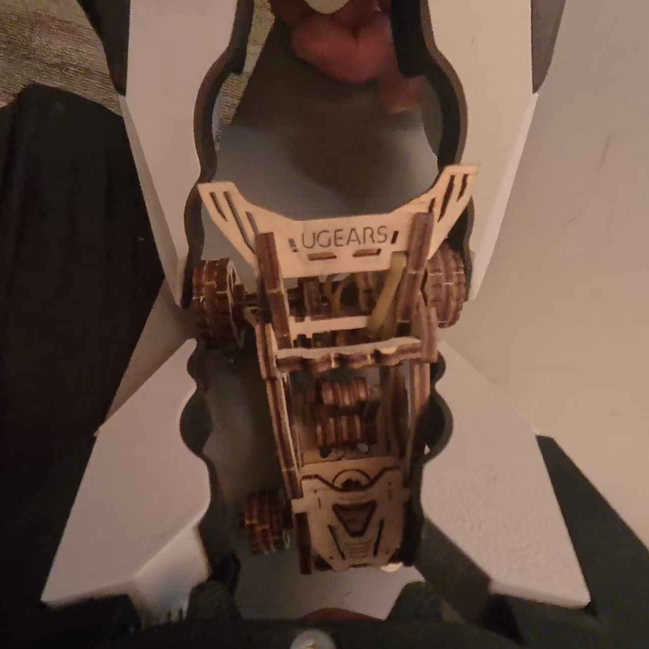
Seen from the camera, point <411, 14> lies at a depth of 120 mm.
The distance from point <199, 106> to point <468, 422> is 107 mm.
Measured point to point, point <38, 467> and point <411, 14> are 199 mm apart.
The actual distance between point <372, 302> and point <336, 69> is close to 114 mm.
Behind point <468, 422>, at a greater camera distance, sits point <199, 106>, by 25 mm.
Of the two, point <38, 467> and point <372, 302>, the one nearest the camera is point <372, 302>.
